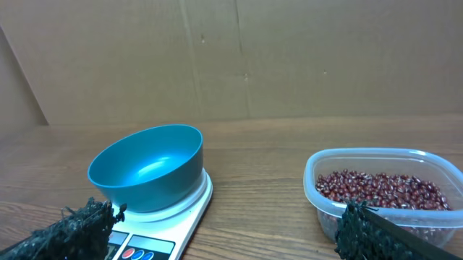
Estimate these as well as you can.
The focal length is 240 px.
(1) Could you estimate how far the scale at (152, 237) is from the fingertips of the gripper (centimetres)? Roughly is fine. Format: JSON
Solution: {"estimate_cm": 26}
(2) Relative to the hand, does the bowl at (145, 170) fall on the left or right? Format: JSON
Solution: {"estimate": "left"}
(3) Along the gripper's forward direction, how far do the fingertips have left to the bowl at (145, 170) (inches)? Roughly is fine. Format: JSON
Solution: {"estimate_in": 11}
